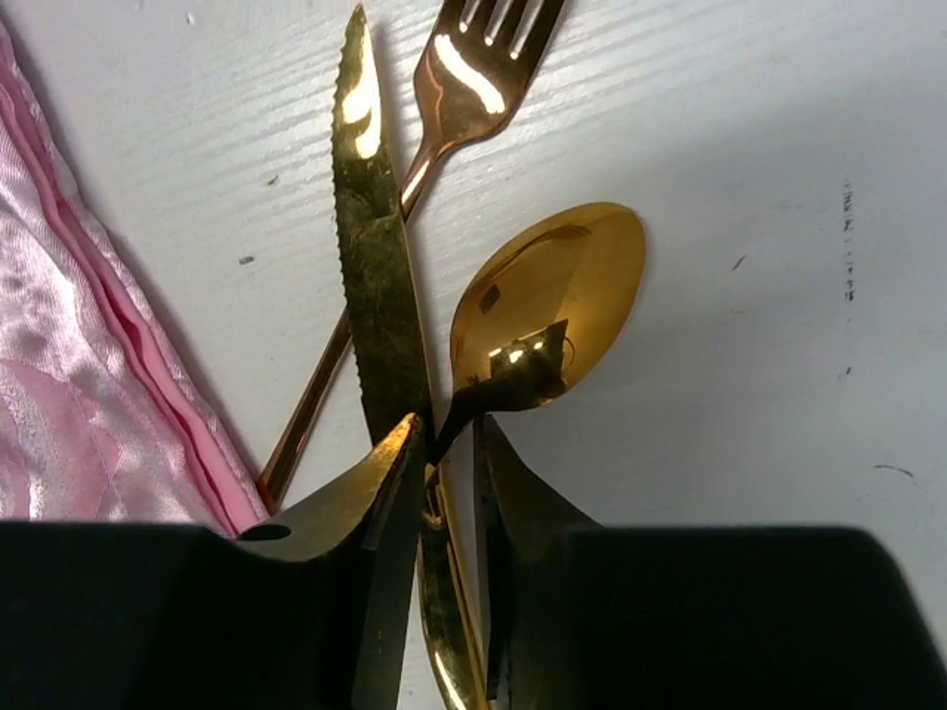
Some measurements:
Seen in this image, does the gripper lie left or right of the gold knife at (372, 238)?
Right.
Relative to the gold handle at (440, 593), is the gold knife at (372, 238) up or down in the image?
Up.
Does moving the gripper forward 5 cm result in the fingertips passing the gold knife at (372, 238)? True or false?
True.
